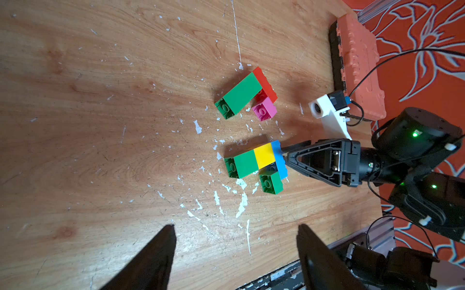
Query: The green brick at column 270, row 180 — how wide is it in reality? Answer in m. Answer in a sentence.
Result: A grasp on the green brick at column 270, row 180 requires a jaw opening of about 0.035 metres.
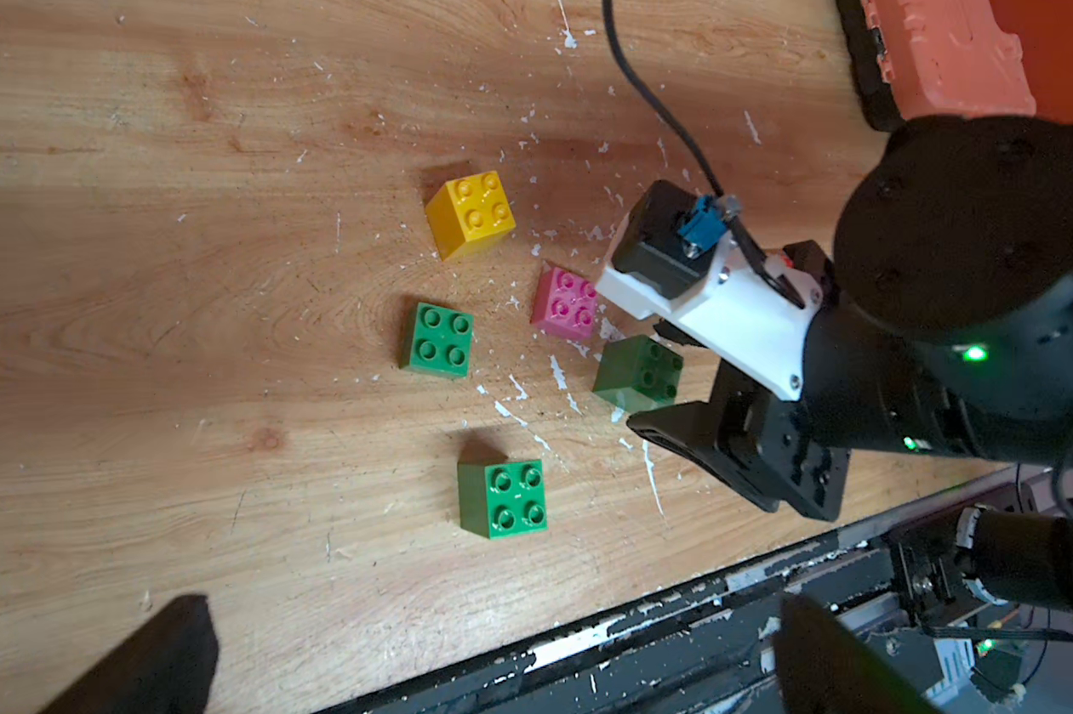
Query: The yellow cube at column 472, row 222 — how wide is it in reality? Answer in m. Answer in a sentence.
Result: A grasp on the yellow cube at column 472, row 222 requires a jaw opening of about 0.045 metres.
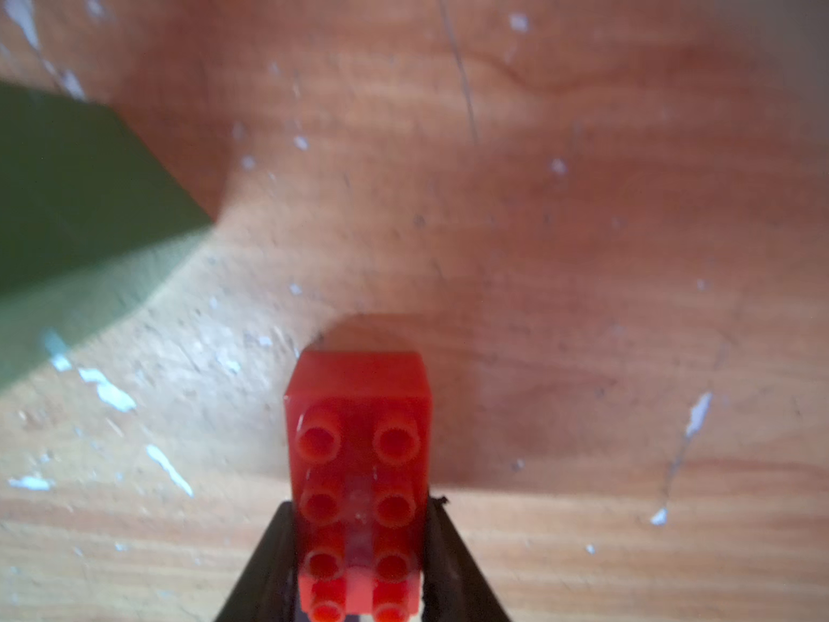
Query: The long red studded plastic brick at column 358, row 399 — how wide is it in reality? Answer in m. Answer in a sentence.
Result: A grasp on the long red studded plastic brick at column 358, row 399 requires a jaw opening of about 0.031 metres.
